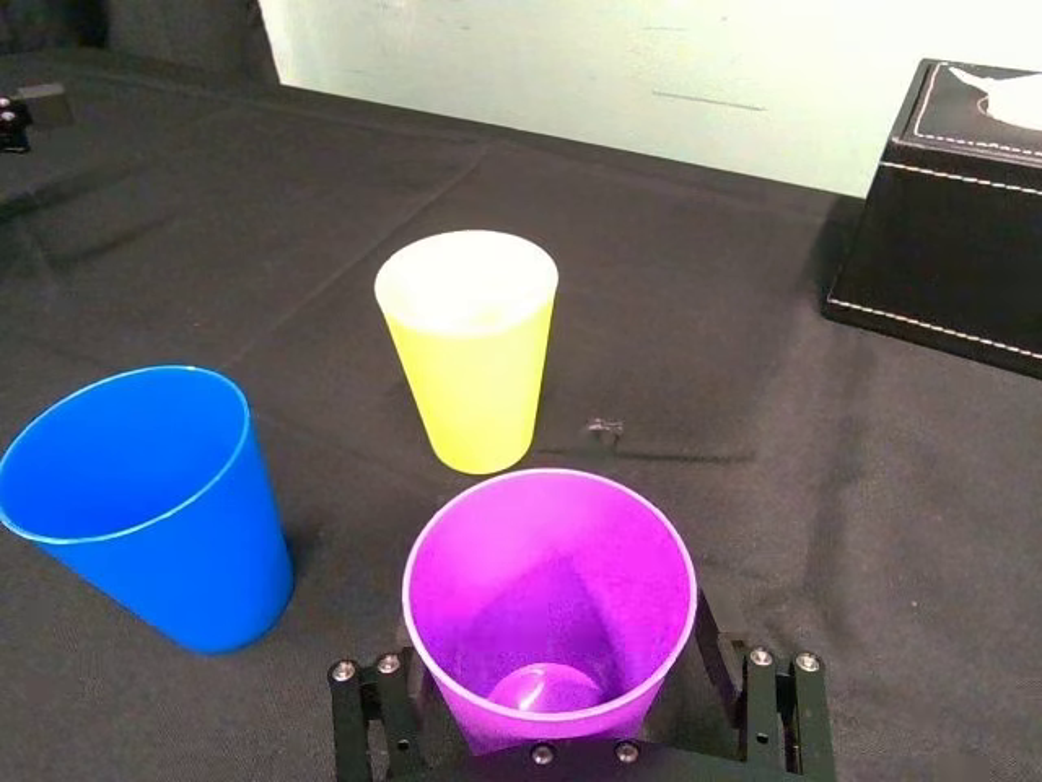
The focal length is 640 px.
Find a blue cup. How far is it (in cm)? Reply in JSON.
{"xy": [135, 481], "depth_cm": 20.8}
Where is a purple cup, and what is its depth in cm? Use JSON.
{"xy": [551, 593], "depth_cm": 17.9}
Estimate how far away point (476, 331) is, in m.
0.202
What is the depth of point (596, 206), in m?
0.428
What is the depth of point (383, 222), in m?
0.419
